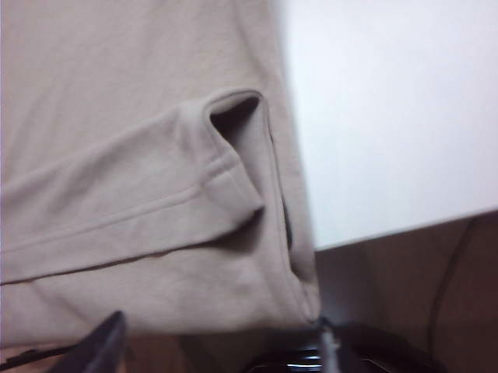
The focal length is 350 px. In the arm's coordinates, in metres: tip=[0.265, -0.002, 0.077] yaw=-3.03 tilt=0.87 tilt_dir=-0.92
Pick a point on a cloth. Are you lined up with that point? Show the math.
Cloth: pixel (166, 219)
Spot straight below the gripper: (279, 305)
Offset right in the picture ≈ -0.066 m
Offset up in the picture ≈ 0.032 m
Picture right, in the arm's axes = (cos(yaw), sin(yaw)) = (cos(-3.03), sin(-3.03)) = (-0.994, -0.111)
Picture up, in the arm's axes = (-sin(yaw), cos(yaw)) = (0.111, -0.994)
Move = offset right × picture right + offset up × picture up = -0.066 × (-0.994, -0.111) + 0.032 × (0.111, -0.994) = (0.069, -0.024) m
New position = tip + move = (0.265, -0.002) + (0.069, -0.024) = (0.334, -0.026) m
Length of the move = √(0.069² + (-0.024)²) = 0.073 m
Lined up (within 0.02 m)? 0.073 ≥ 0.02, so no
